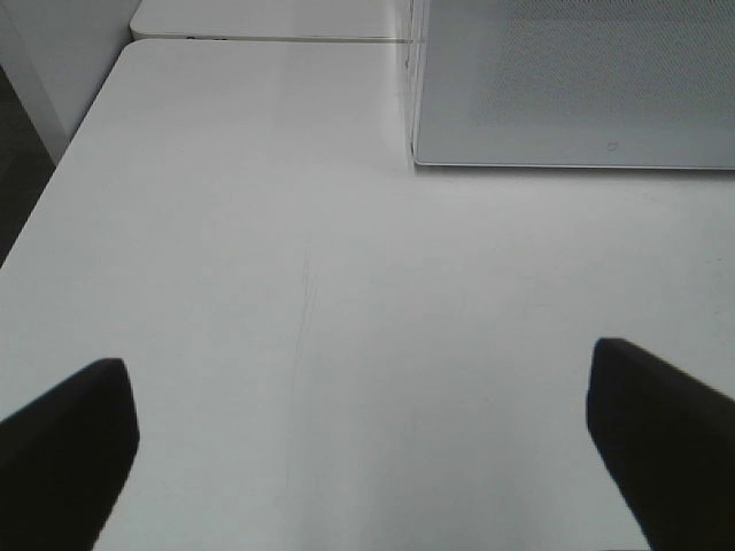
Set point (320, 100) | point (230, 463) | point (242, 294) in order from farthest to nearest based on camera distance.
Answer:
point (320, 100) → point (242, 294) → point (230, 463)

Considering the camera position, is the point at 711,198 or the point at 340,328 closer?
the point at 340,328

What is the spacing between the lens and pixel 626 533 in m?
0.341

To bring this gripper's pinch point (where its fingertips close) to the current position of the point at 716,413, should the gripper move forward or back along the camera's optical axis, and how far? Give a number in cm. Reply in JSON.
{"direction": "back", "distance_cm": 3.4}

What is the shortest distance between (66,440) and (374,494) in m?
0.292

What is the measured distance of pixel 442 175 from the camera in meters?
0.545

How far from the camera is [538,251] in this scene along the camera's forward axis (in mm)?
483

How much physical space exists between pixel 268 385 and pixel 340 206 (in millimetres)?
185

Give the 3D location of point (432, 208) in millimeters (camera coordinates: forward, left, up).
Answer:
(517, -61, 39)

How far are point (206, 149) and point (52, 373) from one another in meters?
0.257

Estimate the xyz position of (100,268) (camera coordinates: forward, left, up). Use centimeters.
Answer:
(47.0, 21.8, -1.4)

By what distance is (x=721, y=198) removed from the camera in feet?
1.724

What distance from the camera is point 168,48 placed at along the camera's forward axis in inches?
27.21

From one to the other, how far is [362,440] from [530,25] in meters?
0.322

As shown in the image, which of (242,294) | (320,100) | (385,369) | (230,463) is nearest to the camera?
(230,463)

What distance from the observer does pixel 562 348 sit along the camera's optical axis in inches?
16.66

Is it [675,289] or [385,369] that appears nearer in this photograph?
[385,369]

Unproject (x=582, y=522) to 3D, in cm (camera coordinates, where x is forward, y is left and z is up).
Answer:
(34.5, -13.1, -16.4)

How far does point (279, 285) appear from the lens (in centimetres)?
46.0

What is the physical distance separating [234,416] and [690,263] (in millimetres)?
384

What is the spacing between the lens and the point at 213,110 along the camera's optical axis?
0.611m

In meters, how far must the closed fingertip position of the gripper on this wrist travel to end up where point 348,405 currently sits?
0.283

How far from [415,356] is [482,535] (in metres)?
0.124

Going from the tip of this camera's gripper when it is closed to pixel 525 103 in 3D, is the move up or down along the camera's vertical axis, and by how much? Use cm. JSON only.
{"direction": "up", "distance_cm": 15.6}

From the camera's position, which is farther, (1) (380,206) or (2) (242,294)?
(1) (380,206)

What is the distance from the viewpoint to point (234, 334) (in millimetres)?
429

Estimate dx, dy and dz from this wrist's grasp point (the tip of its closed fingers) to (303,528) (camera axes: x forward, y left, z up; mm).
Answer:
(221, 37, -135)
